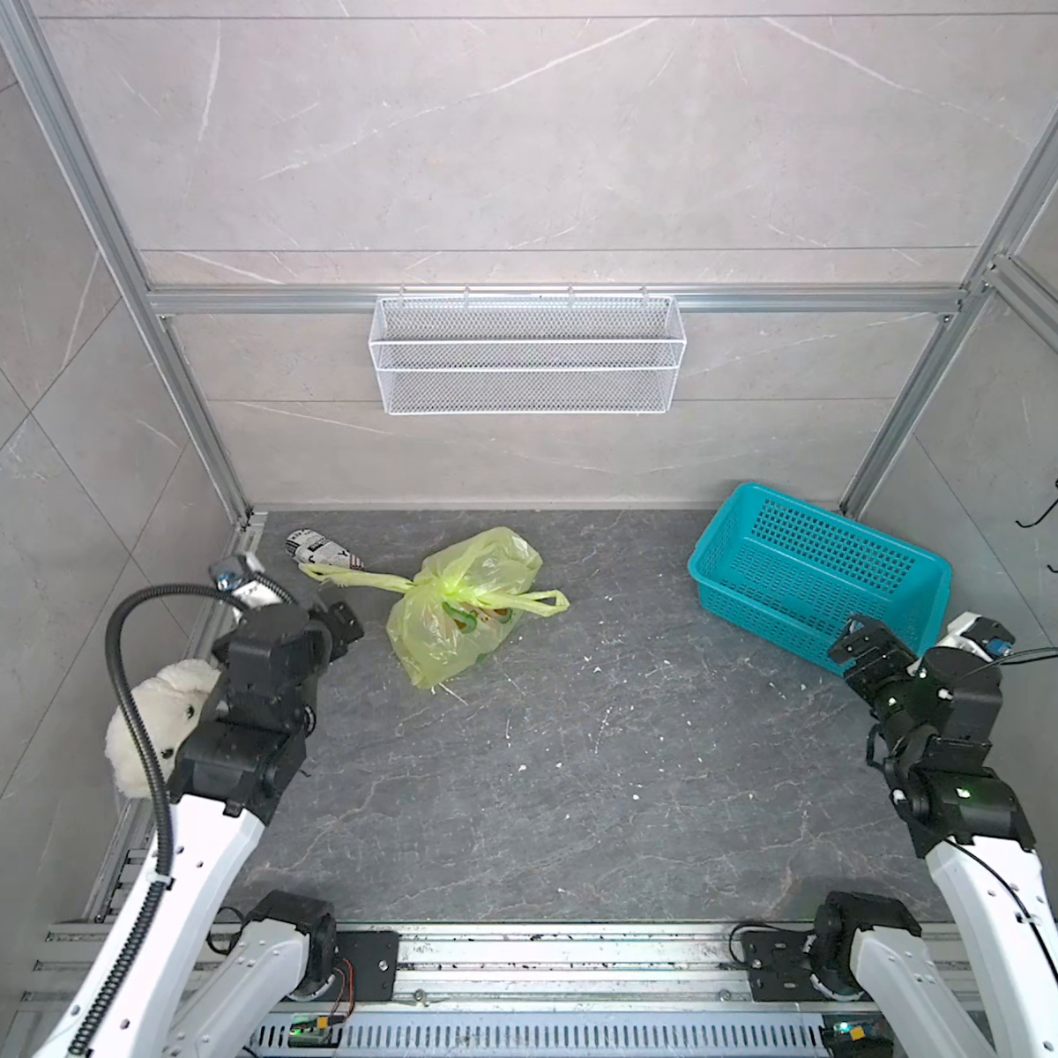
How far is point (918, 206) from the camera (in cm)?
85.6
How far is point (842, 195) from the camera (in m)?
0.84
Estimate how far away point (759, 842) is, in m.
0.85
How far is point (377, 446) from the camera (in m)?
1.16
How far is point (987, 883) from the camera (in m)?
0.48
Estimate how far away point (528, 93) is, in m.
0.75
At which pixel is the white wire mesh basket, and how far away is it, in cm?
(602, 361), 90.1 cm
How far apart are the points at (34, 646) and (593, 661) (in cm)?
74.1
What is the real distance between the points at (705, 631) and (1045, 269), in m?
0.66
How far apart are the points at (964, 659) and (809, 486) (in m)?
0.73
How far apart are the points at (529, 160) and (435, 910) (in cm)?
94.4
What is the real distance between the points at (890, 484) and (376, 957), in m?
1.13
